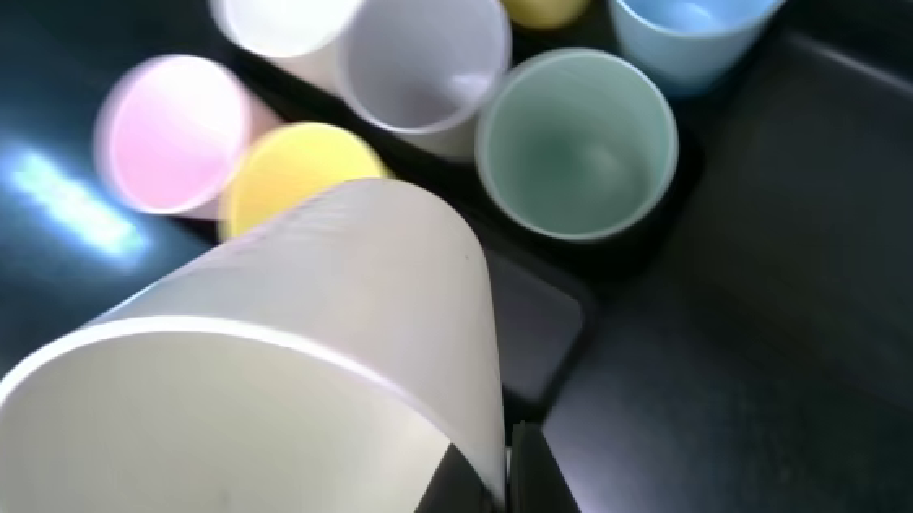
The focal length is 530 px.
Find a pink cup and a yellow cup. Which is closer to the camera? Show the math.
Pink cup: pixel (181, 124), depth ≈ 26.1 cm
Yellow cup: pixel (311, 156), depth ≈ 23.5 cm
Comparison: 23.5 < 26.1
Closer: yellow cup
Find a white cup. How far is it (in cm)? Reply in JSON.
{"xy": [237, 419], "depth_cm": 12.3}
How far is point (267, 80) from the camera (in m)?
0.33
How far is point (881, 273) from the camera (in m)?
0.27
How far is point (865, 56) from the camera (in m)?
0.27
